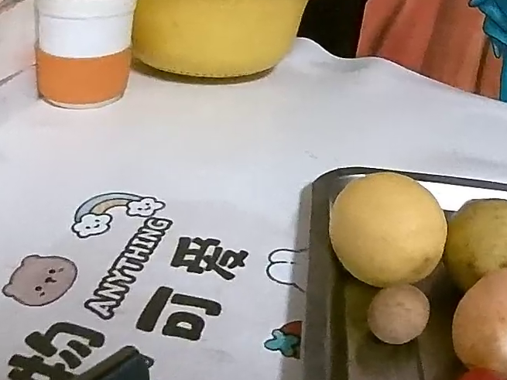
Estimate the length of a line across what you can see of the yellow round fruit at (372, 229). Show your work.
Real span ~ 5.5 cm
Edges: (329, 229), (446, 229)
Span in the image = 446 - 329 = 117 px
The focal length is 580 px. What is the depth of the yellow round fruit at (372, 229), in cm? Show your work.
Depth = focal length * real span / span in the image = 580 * 5.5 / 117 = 27.3 cm
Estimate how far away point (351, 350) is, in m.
0.24
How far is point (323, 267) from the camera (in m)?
0.27
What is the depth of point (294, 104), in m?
0.49
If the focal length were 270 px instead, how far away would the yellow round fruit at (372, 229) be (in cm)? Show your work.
Depth = focal length * real span / span in the image = 270 * 5.5 / 117 = 12.7 cm
